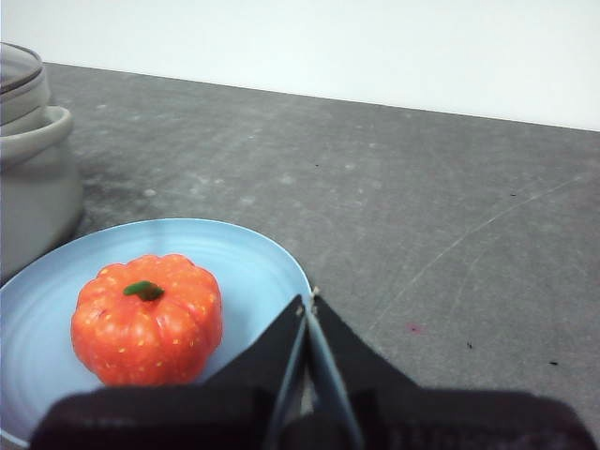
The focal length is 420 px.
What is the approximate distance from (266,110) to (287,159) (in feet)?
0.648

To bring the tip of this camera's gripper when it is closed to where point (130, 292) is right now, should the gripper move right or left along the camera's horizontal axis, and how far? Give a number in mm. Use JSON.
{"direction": "left", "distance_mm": 88}

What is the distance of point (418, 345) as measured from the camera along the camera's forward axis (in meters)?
0.283

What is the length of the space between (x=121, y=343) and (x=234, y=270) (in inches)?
5.01

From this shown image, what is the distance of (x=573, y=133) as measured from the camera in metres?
0.653

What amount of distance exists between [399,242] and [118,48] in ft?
2.365

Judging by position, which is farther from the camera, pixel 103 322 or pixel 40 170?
pixel 40 170

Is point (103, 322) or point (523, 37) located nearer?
point (103, 322)

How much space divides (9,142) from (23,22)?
32.00 inches

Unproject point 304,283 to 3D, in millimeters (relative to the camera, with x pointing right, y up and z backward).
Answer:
(-2, -42, -295)

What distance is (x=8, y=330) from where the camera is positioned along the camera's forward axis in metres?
0.263

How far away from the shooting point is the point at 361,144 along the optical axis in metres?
0.578

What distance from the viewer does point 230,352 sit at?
268 mm

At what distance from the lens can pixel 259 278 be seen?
322 millimetres

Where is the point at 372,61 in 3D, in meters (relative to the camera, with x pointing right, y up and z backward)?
(0.109, 0.273, -0.712)

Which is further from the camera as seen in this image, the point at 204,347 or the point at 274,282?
the point at 274,282

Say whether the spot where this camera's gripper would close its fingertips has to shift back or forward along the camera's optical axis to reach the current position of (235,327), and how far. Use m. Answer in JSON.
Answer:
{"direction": "forward", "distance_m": 0.151}

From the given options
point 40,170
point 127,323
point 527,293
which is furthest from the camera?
point 527,293

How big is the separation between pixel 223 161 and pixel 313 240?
0.190 m

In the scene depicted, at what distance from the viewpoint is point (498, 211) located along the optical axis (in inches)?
17.24

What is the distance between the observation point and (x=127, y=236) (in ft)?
1.108

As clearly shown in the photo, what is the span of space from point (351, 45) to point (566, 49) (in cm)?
32.4

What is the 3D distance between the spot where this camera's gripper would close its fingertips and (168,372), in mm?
122

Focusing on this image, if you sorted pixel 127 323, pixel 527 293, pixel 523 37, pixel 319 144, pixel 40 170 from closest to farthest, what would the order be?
pixel 127 323 → pixel 40 170 → pixel 527 293 → pixel 319 144 → pixel 523 37

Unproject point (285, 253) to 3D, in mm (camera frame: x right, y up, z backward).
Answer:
(-17, -23, -319)

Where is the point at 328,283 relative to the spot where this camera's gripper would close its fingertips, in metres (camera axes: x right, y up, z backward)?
(0.017, -0.021, -0.198)

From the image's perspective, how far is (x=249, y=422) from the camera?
0.052 m
